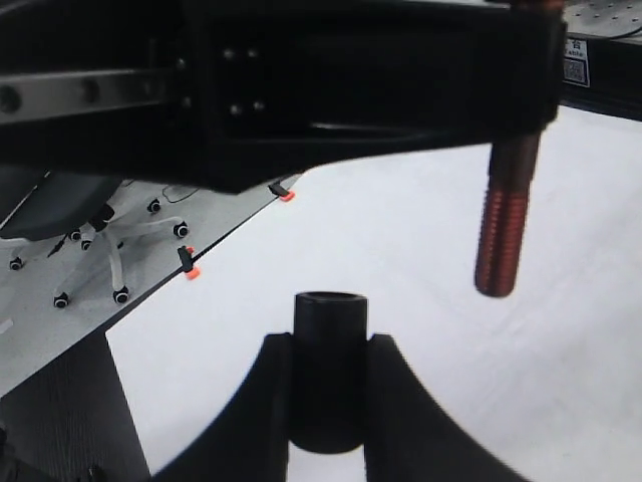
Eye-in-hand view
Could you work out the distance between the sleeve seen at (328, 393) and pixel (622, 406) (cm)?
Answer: ~31.5cm
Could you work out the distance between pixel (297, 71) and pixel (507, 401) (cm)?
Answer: ~35.0cm
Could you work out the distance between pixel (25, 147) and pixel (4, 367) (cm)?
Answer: ~248.5cm
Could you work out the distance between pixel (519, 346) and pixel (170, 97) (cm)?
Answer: ~37.2cm
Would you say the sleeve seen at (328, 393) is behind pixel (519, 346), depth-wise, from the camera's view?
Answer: no
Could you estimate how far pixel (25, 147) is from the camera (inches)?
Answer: ~4.0in
